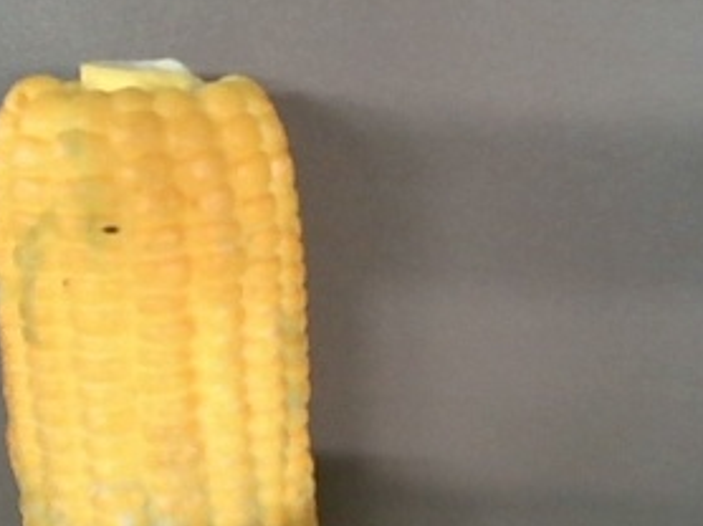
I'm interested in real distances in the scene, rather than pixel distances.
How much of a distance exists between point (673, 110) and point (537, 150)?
2.6 cm

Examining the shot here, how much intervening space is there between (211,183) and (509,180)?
0.061 m

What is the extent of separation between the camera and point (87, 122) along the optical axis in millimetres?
137

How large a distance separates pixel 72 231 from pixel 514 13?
0.280ft

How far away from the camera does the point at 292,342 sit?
15.3cm

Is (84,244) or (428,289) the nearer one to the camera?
(84,244)

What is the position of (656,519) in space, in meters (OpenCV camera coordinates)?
(0.060, 0.050, 0.192)

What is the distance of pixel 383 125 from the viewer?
0.175m

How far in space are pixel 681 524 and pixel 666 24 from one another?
0.318ft

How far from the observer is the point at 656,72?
17.3 centimetres

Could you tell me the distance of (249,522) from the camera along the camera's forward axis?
0.151 metres

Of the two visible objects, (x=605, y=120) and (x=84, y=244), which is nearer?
(x=84, y=244)

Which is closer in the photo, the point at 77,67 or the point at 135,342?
the point at 135,342

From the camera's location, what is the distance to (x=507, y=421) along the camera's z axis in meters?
0.188

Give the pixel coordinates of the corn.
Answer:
(152, 453)

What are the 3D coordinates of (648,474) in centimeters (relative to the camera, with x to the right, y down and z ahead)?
(5.8, 4.1, 19.0)

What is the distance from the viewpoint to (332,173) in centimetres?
17.7

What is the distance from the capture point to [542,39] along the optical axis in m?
0.172
